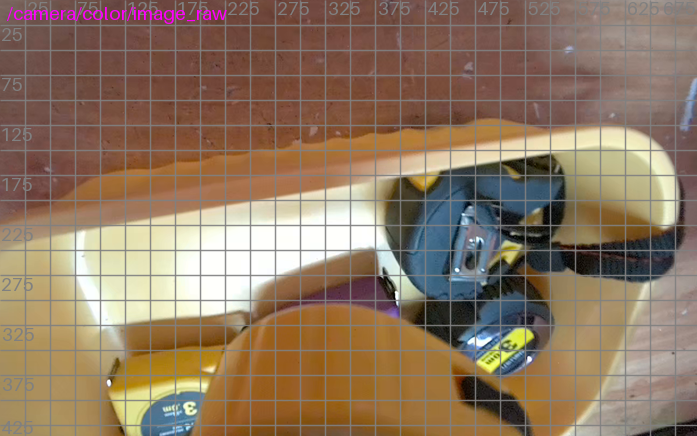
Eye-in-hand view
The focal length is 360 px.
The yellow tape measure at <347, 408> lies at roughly 2 inches from the camera.
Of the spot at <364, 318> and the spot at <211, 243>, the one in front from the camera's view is the spot at <364, 318>.
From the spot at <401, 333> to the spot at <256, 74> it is 4 inches.
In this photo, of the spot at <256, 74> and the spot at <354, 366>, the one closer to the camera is the spot at <354, 366>.
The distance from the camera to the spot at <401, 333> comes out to 3 inches.
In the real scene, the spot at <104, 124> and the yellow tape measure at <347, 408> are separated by 5 inches, point to point.
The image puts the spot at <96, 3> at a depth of 5 inches.
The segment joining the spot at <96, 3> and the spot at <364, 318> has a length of 5 inches.
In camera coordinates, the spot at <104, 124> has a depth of 5 inches.
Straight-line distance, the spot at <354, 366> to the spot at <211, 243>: 5 inches.
